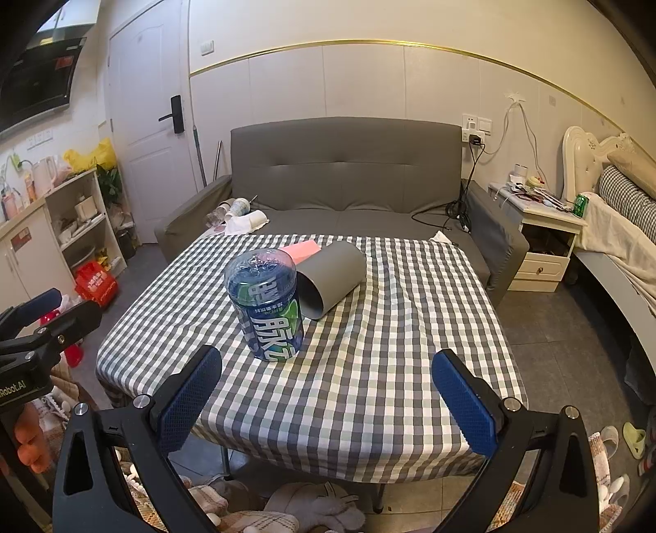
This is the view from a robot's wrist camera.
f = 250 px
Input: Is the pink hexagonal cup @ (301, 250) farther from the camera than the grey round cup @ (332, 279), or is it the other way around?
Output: pink hexagonal cup
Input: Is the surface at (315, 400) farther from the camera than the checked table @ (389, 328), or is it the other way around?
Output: checked table @ (389, 328)
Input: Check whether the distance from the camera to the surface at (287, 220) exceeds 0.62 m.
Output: yes
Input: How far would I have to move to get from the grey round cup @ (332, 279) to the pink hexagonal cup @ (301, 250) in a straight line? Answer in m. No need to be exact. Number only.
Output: 0.09
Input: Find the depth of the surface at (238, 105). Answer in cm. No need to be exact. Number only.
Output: 108
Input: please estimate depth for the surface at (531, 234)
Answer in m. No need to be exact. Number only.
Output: 0.96
